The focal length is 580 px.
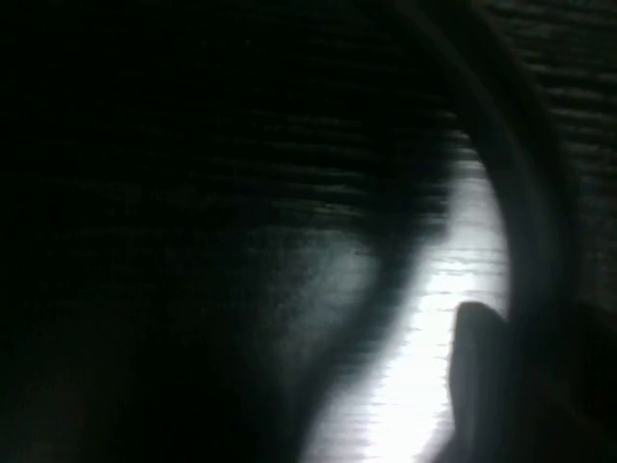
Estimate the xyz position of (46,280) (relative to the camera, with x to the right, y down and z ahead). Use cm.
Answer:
(-6.6, 1.1, 15.2)

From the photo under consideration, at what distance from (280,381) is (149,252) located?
0.051m

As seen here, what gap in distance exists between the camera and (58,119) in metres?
0.141

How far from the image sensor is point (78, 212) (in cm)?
14.8

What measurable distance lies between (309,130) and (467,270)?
5.8cm

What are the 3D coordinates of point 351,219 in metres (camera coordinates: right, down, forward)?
(0.013, -0.005, 0.153)

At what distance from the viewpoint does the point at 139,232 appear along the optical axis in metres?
0.150

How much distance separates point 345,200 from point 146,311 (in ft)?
0.198

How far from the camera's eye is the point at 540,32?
0.143 metres

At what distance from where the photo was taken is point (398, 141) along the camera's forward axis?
5.85 inches

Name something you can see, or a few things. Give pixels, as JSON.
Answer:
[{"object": "headband", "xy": [516, 222]}]

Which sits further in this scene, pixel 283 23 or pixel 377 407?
pixel 377 407

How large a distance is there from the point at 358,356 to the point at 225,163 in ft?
0.214

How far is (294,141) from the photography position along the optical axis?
0.146m

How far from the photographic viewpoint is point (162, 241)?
151 mm

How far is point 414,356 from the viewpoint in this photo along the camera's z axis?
166 millimetres
